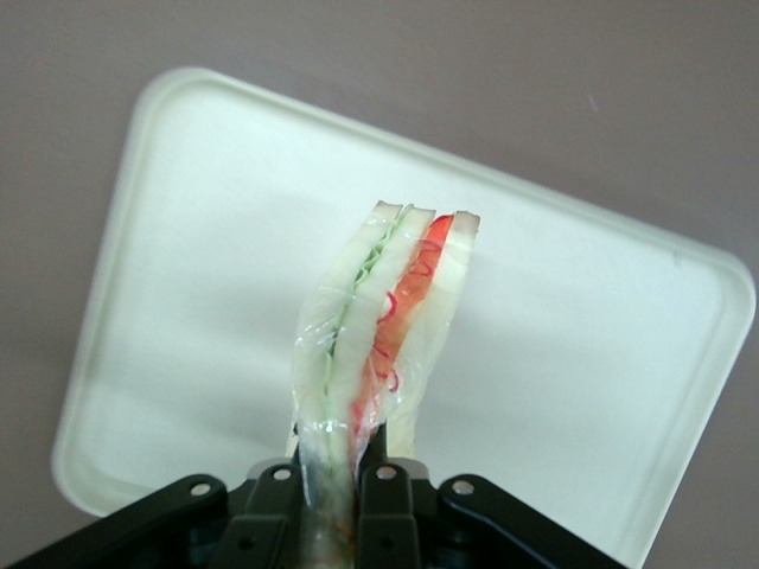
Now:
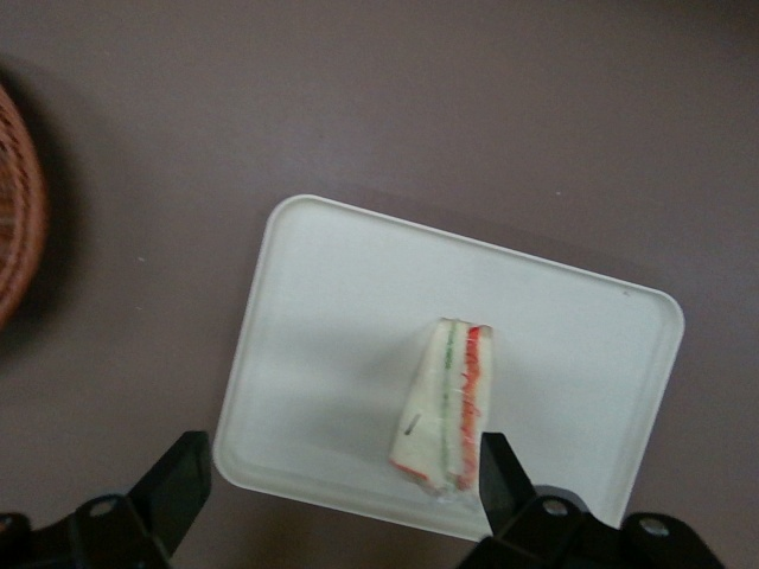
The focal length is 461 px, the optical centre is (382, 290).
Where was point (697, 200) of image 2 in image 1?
out of view
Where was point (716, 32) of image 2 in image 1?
out of view
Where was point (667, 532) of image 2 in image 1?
on the gripper
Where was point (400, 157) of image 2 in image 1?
[355, 22]
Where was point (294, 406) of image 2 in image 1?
[180, 396]
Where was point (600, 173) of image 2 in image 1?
[657, 74]
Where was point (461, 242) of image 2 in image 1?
[443, 164]
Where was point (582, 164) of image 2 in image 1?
[632, 57]
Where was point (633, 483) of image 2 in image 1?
[658, 521]
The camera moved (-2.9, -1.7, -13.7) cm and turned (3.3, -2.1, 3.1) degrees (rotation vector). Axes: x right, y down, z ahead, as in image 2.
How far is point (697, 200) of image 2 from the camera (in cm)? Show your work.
In image 1: out of view, so can't triangulate
Depth: about 41.6 cm
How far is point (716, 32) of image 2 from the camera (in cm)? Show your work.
In image 1: out of view, so can't triangulate
Depth: about 40.3 cm
